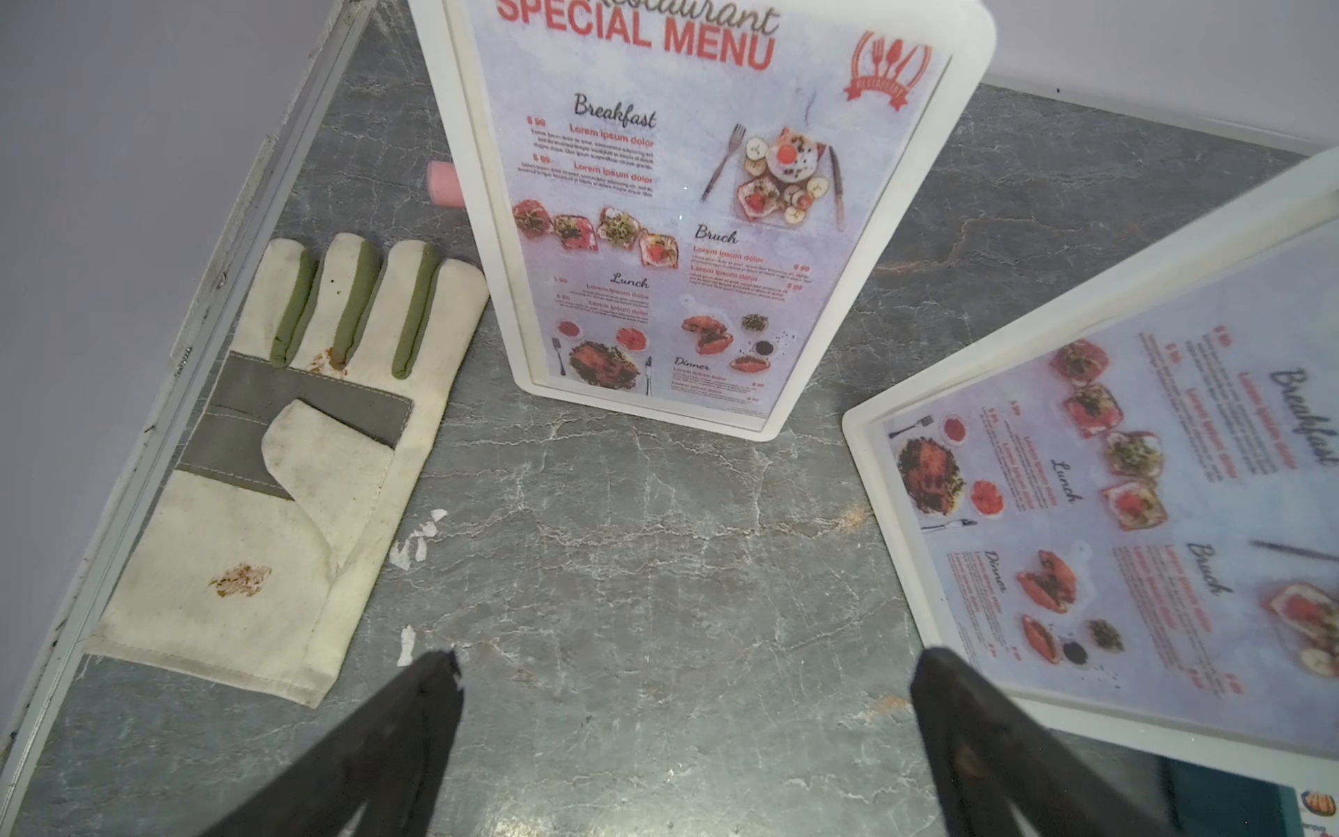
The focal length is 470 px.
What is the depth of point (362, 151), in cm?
34.6
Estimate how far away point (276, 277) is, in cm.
30.3
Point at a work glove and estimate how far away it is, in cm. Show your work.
Position in the image: (291, 448)
Edge pixels: (199, 421), (402, 514)
Size in the image = sqrt((402 - 199)^2 + (514 - 421)^2) = 223 px
Real size: about 13.6 cm
Distance = focal length * real size / size in the image = 470 * 13.6 / 223 = 28.7 cm
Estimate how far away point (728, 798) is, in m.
0.257
